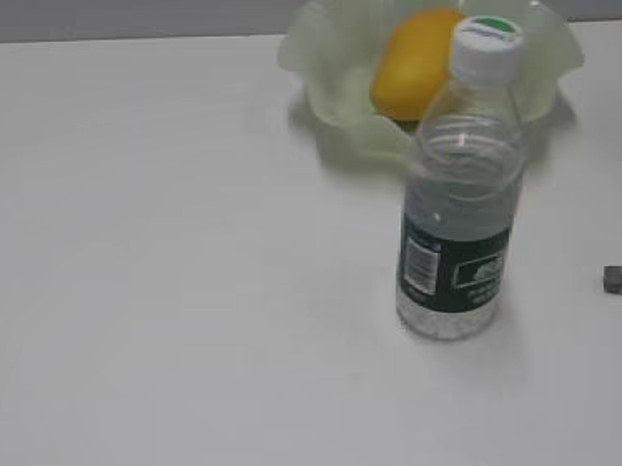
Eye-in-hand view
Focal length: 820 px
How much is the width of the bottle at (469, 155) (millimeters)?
approximately 53 millimeters

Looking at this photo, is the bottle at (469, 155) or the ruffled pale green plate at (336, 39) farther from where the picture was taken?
the ruffled pale green plate

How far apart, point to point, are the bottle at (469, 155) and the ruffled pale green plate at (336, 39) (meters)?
approximately 0.292 meters

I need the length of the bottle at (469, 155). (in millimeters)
approximately 170 millimeters

